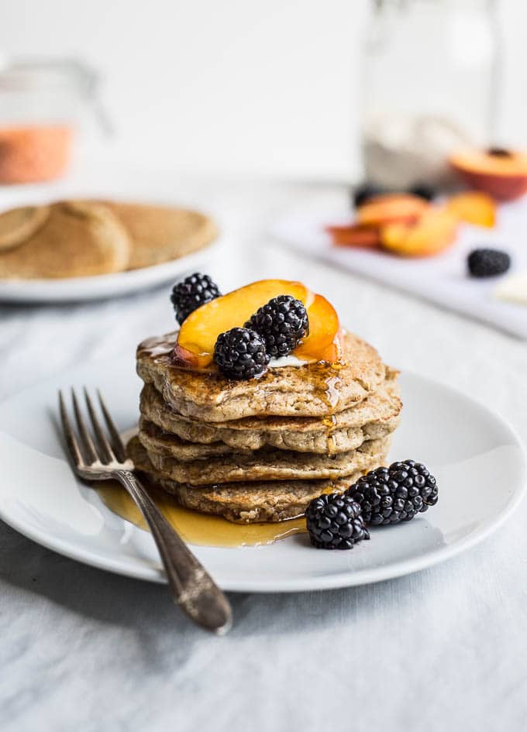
Q1. Hey, how wide's the blackberry on plate @ (394, 493) (inches)?
A1. about 0.7 inches

Q2. Longest side of the pancake @ (279, 427) — how long (inches)?
A2. about 3.5 inches

Q3. What length does the blackberry on plate @ (394, 493) have (inches)?
A3. about 1.1 inches

Q4. If you stretched a string from the sliced peach half @ (228, 318) straight to the blackberry on plate @ (394, 493), how long would it be (inches)?
A4. about 3.5 inches

Q5. How far apart are the silver fork @ (163, 534) and the pancake @ (279, 427) in real space, point to point (inches)?
A5. about 2.3 inches

